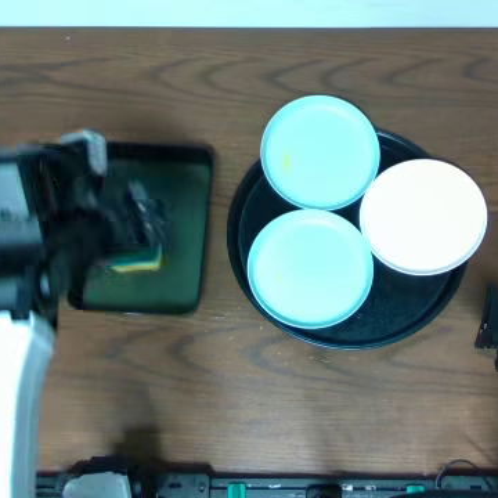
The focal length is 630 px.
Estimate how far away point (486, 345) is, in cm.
72.0
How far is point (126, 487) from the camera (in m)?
0.675
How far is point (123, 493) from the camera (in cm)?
66.2
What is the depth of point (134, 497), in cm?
69.4
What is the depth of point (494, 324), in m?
0.703
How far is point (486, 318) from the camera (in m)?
0.753
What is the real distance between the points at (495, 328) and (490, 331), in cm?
0.7
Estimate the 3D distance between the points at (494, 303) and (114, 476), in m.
0.463
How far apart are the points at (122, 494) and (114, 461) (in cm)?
5.9
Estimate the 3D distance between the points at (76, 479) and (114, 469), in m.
0.039
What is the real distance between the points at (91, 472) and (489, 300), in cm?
49.3
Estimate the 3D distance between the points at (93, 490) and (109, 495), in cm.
2.0
